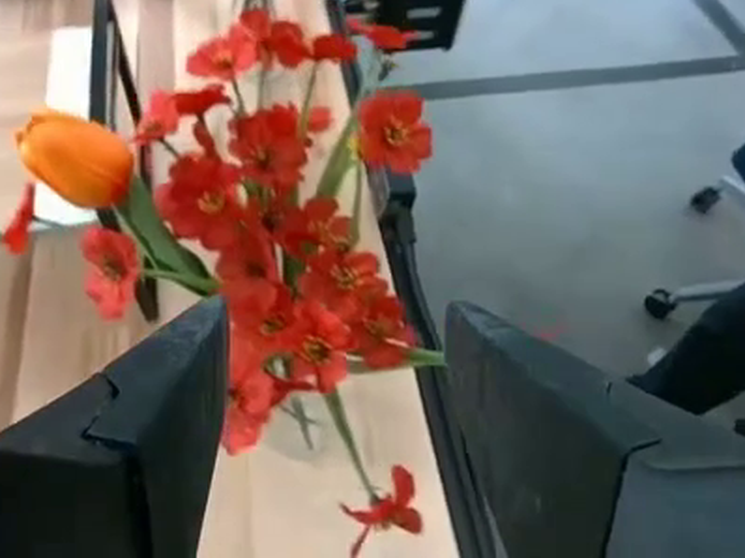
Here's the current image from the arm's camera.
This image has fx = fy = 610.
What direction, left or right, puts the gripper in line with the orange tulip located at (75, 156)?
Easy: left.

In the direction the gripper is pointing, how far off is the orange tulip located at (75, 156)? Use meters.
0.118 meters from the fingertips.

